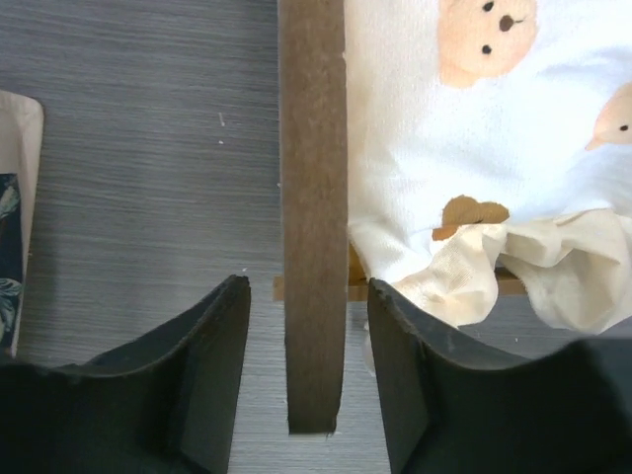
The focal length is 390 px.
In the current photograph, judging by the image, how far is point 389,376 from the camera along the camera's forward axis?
10.7 cm

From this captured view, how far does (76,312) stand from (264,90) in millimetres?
229

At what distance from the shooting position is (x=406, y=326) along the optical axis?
94mm

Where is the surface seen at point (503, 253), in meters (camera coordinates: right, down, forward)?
(0.104, 0.008, 0.216)

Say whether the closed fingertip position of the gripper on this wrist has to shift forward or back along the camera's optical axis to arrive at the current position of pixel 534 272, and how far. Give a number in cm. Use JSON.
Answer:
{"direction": "forward", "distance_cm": 6.4}

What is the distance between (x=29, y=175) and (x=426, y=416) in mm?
333

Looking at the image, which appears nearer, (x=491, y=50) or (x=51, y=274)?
(x=491, y=50)

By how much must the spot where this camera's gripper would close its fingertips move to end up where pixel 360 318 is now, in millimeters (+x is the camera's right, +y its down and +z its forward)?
(40, 47, 171)

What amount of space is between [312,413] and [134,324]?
261 millimetres

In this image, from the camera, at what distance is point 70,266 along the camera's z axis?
0.988ft

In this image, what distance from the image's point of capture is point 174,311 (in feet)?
1.015

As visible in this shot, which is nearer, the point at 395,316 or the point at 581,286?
the point at 395,316

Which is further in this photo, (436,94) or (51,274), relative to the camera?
(51,274)

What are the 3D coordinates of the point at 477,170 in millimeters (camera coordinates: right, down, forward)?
(63, -27, 152)

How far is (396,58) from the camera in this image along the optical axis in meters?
0.145

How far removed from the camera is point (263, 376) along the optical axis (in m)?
0.318

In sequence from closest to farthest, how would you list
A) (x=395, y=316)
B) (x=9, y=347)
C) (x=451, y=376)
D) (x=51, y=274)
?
(x=451, y=376)
(x=395, y=316)
(x=9, y=347)
(x=51, y=274)

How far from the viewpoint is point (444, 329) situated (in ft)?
0.305

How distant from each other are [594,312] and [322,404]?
19.6 cm

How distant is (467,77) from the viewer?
5.55 inches

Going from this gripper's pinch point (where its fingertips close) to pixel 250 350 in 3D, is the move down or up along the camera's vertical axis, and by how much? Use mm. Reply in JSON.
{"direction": "down", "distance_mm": 72}

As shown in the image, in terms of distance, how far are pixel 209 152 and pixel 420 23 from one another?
202 mm

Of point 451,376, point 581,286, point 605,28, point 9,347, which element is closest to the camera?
point 451,376

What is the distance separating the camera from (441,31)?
0.461 feet

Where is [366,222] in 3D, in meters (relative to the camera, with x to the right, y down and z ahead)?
(0.022, -0.007, 0.170)

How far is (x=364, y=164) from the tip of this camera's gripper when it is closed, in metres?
0.054

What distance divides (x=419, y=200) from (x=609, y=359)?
12.7 cm
